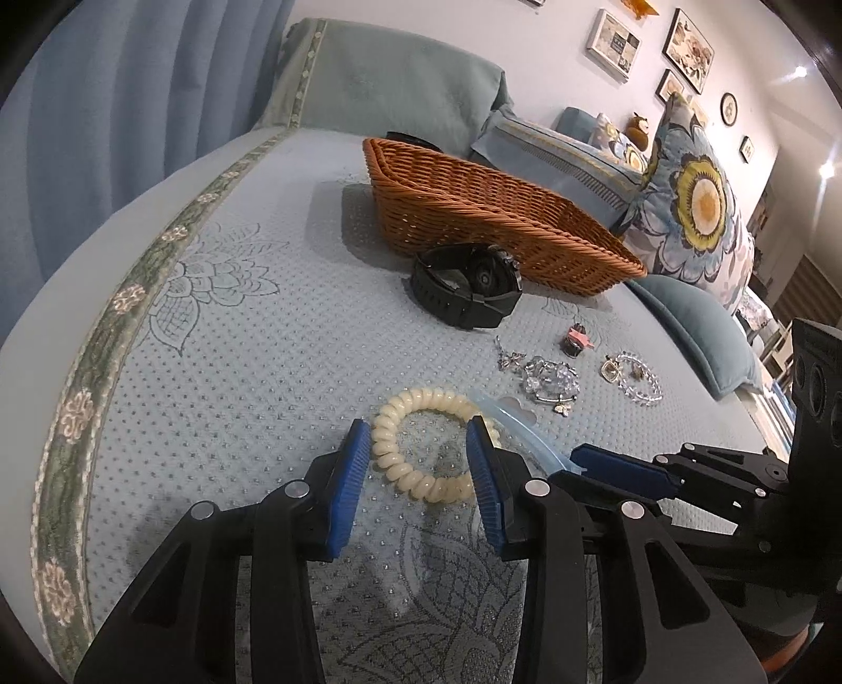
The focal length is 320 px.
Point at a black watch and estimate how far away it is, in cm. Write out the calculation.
Location: (489, 269)
Edge pixels: (412, 288), (520, 283)
Size in the image = sqrt((520 - 412)^2 + (288 - 283)^2) = 108 px
Real size: about 7.1 cm
Depth = focal length * real size / size in the image = 320 * 7.1 / 108 = 21.0 cm
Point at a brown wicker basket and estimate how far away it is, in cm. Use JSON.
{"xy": [434, 198], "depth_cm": 18.3}
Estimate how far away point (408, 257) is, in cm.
24.5
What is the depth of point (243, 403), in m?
0.120
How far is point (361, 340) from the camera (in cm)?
16.6
